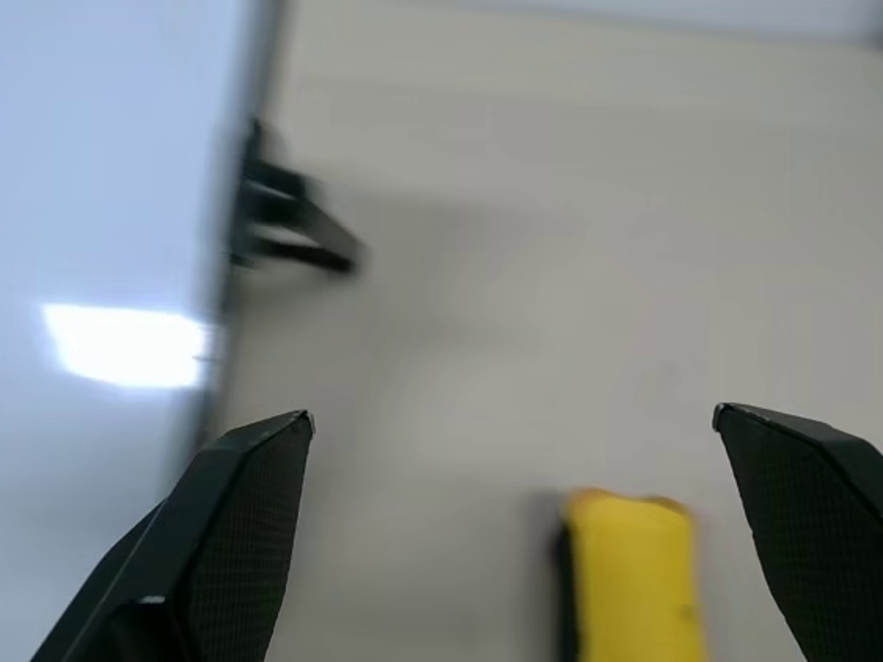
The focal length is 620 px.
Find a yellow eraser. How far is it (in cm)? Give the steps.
Position in the image: (637, 625)
Opposite edges: (556, 621), (701, 621)
Apparent size = 701 - 556 = 145 px
Real size ~ 4.2 cm
Distance = focal length * real size / apparent size = 620 * 4.2 / 145 = 18.0 cm
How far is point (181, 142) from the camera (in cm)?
16.5
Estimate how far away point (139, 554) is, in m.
0.06
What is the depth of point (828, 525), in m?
0.07
